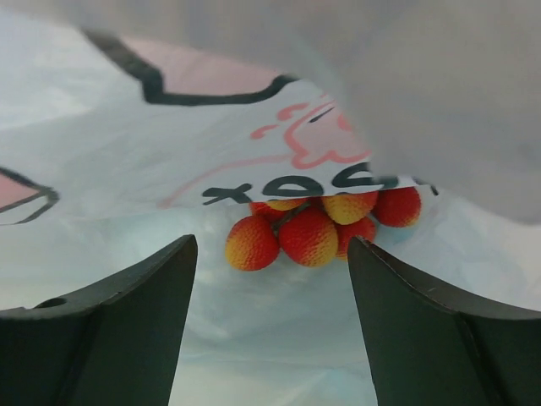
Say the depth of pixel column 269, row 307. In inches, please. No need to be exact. 10 inches
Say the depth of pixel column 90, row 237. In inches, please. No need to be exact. 10 inches
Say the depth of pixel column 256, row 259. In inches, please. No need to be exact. 8 inches
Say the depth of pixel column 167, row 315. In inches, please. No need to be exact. 4 inches
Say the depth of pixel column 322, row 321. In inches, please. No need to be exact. 10 inches
